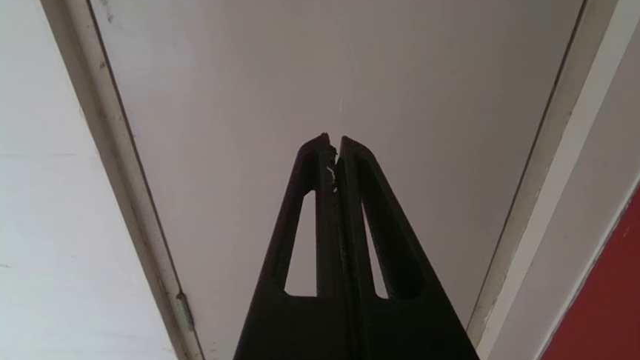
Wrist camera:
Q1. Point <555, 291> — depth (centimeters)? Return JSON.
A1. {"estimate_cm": 75.4}

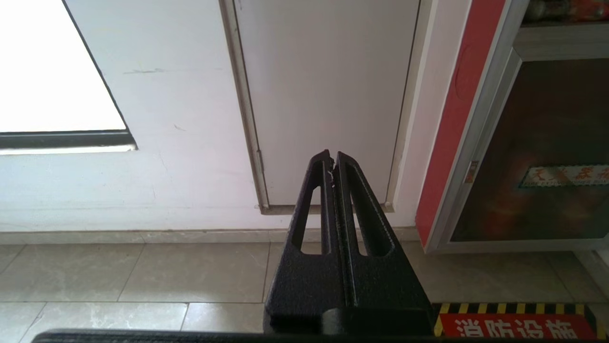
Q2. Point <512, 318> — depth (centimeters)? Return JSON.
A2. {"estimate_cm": 111.2}

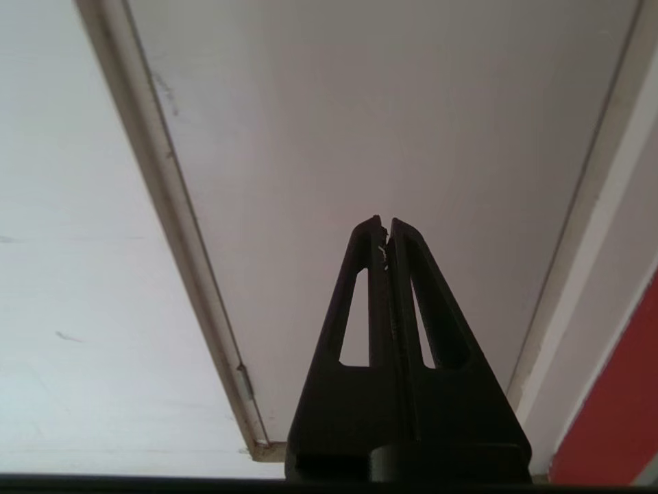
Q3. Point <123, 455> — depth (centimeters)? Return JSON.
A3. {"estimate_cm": 101.4}

